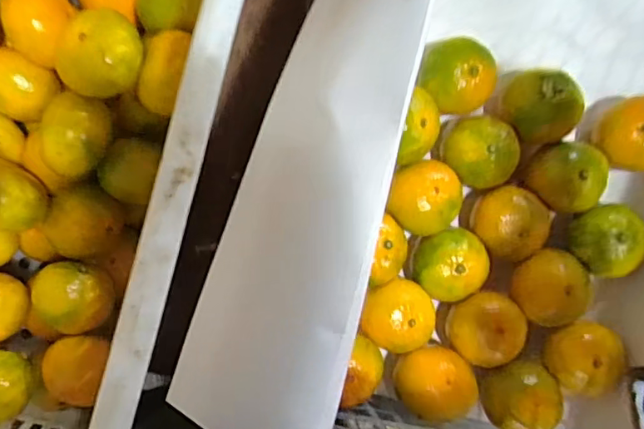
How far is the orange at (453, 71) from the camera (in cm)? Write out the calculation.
Opposite edges: (418, 75), (498, 75)
Real size ≈ 7.2 cm
Apparent size = 498 - 418 = 80 px
Focal length ≈ 540 px
Distance from the camera = focal length × real size / apparent size = 540 × 7.2 / 80 = 48.6 cm
